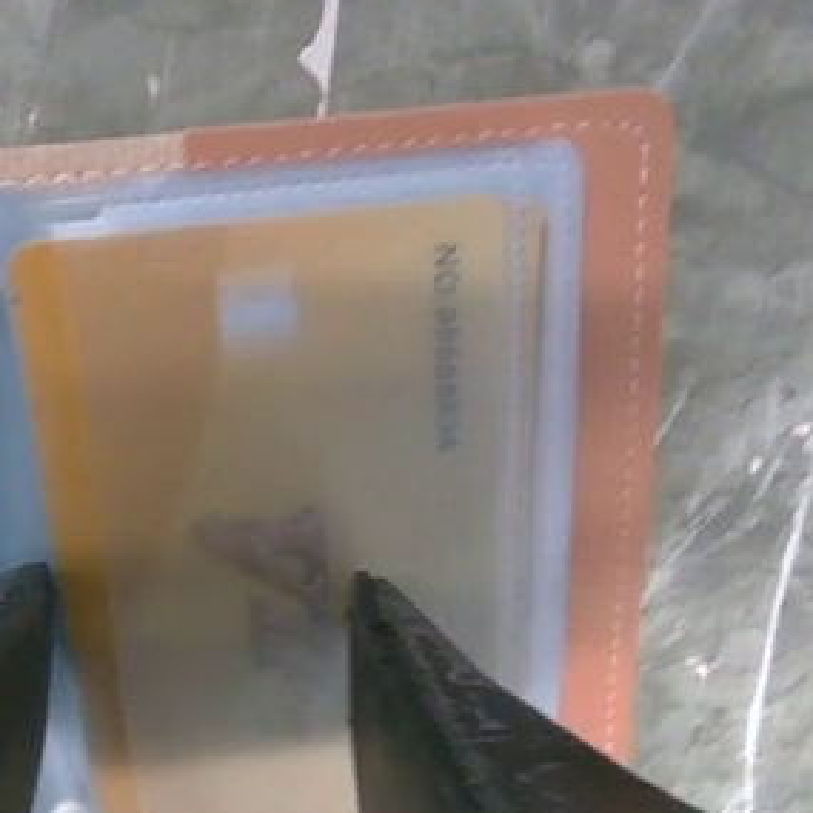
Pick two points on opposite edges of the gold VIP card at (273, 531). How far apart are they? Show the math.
Real size: about 5.7 cm
Opposite edges: (56, 557), (512, 503)
Apparent size = sqrt((512 - 56)^2 + (557 - 503)^2) = 459 px
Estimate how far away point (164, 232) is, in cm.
13.1
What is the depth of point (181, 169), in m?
0.139
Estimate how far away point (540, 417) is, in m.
0.152
